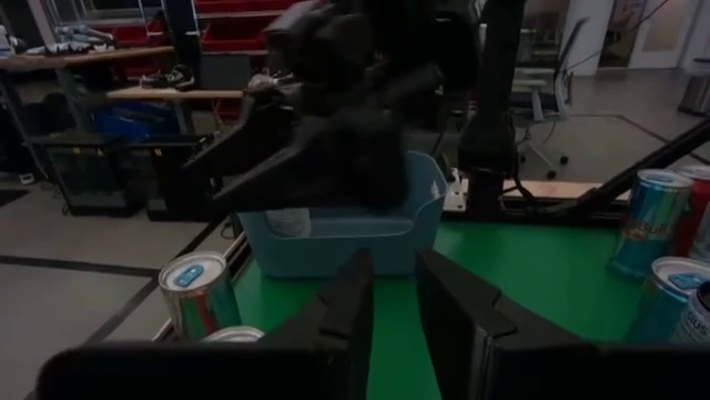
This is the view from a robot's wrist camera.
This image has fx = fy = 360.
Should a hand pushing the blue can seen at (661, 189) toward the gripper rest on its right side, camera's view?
yes
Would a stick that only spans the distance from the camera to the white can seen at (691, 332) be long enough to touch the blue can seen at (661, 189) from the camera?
no
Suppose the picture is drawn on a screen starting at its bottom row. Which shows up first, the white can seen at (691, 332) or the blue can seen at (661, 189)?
the white can
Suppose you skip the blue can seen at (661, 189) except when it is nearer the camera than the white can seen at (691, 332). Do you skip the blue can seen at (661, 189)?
yes
